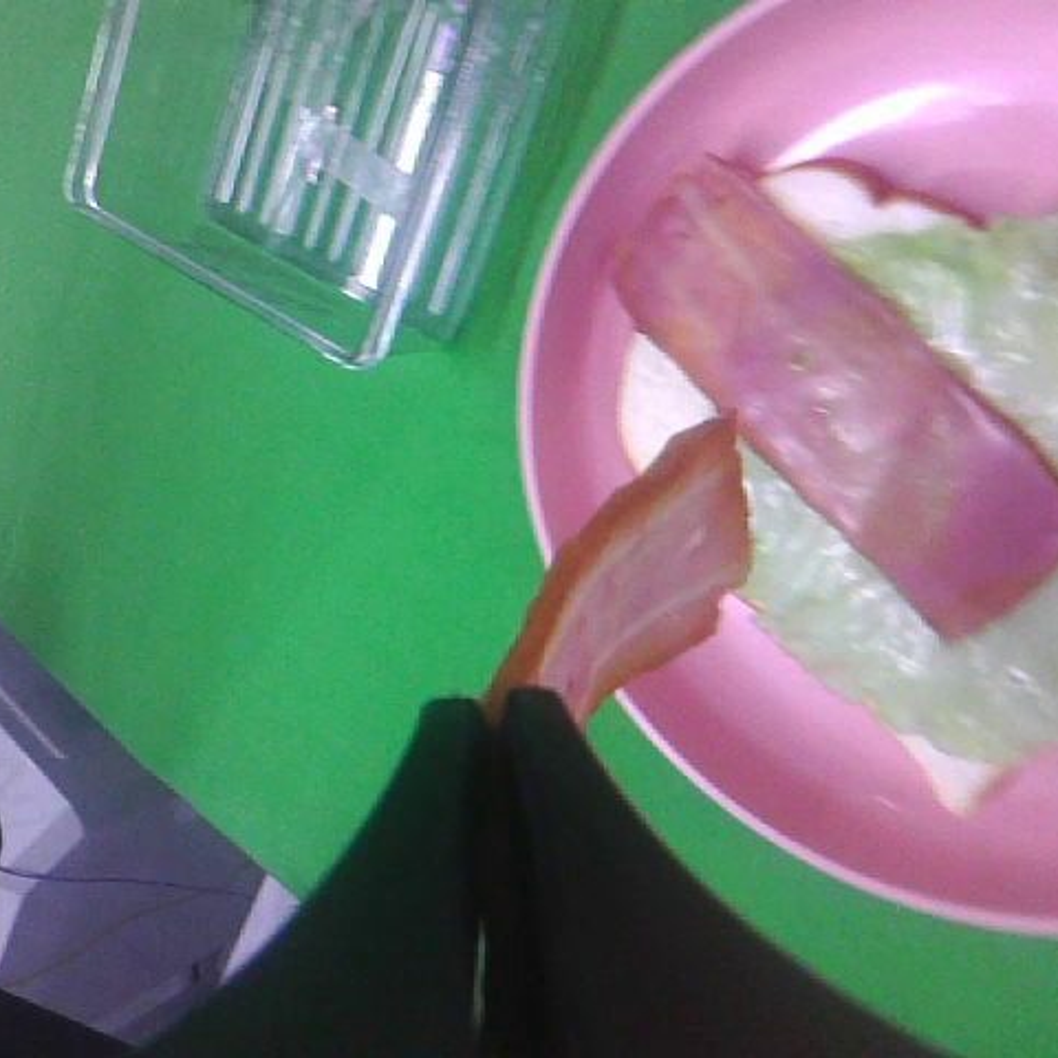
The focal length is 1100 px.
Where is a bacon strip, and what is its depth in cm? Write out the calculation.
Pixel: (931, 483)
Edges: (656, 207), (1034, 586)
Span in pixels = √((1034 - 656)² + (586 - 207)²) = 535 px
Real span ≈ 12.6 cm
Depth = focal length · real span / span in pixels = 1100 · 12.6 / 535 = 25.9 cm
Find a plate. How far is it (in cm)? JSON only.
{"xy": [986, 104], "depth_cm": 25.3}
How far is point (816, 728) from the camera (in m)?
0.278
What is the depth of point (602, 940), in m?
0.073
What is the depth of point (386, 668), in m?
0.365
